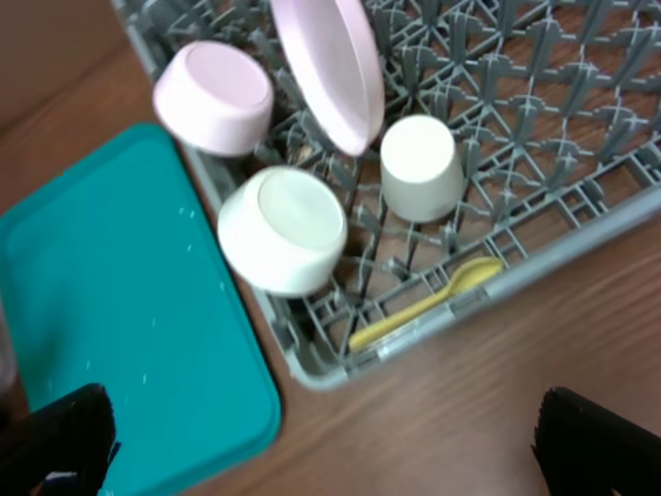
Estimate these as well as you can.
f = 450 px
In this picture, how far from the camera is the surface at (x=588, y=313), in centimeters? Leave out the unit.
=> 40.4
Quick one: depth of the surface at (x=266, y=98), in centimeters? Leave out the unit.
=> 43.6
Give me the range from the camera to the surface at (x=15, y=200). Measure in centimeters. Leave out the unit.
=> 61.1
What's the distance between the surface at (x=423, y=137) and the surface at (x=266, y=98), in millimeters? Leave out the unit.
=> 171
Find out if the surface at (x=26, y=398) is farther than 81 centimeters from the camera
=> Nope
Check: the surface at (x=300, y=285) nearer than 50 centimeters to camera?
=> Yep
